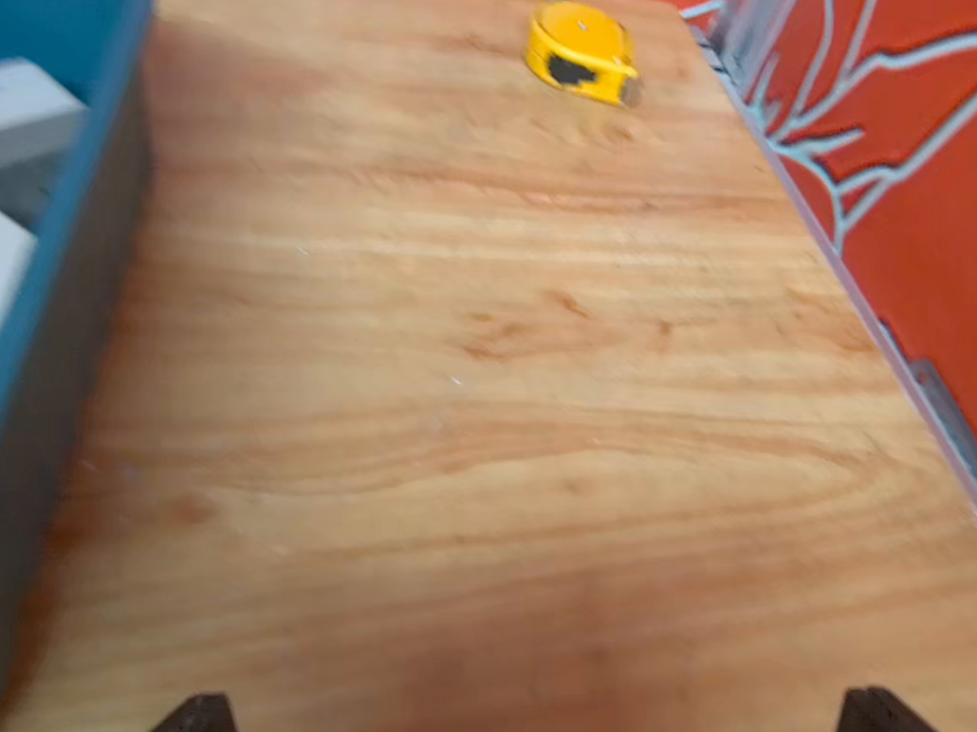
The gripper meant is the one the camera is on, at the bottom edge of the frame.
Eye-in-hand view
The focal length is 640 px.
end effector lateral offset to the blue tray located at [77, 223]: 9.9 centimetres to the left
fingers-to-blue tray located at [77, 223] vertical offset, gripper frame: 5.2 centimetres up
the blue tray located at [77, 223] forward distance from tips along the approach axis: 7.0 centimetres
